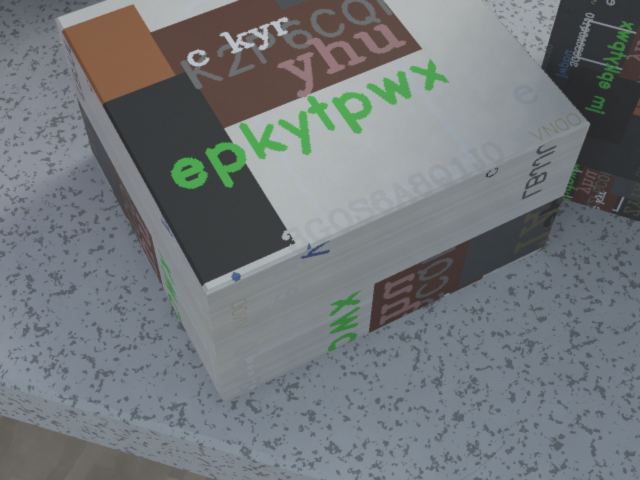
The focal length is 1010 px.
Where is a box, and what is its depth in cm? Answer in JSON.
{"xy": [317, 161], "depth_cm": 25.2}
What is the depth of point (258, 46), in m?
0.273
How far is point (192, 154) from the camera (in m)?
0.253
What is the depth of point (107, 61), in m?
0.269
